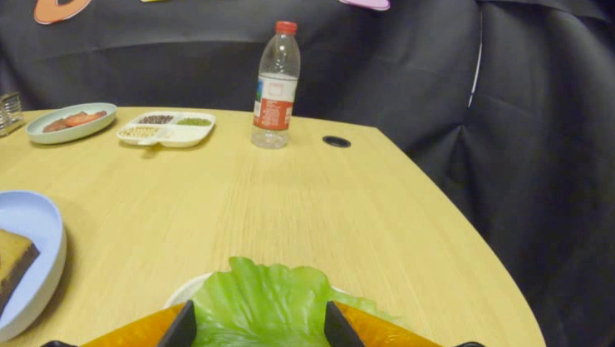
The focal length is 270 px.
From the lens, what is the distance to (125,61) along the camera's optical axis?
0.590 m

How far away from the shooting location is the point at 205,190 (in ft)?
0.994

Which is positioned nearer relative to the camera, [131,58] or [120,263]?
[120,263]

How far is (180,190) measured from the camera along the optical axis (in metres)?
0.296

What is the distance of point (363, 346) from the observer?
89 millimetres

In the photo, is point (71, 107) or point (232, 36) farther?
point (232, 36)

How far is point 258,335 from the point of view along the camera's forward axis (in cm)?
12.1

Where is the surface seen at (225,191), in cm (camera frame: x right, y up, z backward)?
(-9.7, -2.5, -30.7)

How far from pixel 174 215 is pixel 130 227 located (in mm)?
52

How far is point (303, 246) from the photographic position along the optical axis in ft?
0.798

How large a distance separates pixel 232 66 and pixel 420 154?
2.290 feet

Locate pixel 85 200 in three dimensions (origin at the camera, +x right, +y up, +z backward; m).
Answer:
(-0.267, -0.034, -0.240)

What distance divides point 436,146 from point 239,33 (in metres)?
0.753

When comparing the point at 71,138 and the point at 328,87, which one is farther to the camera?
the point at 328,87

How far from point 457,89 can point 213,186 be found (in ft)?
2.724

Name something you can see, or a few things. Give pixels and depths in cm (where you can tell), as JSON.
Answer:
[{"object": "leafy greens", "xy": [261, 342], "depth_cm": 11.7}, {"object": "blue plate", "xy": [14, 215]}, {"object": "wooden table", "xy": [264, 200], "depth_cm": 30.3}, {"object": "water bottle", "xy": [277, 86]}]

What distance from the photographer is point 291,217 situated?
28.2cm

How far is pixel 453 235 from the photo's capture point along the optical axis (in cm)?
29.0
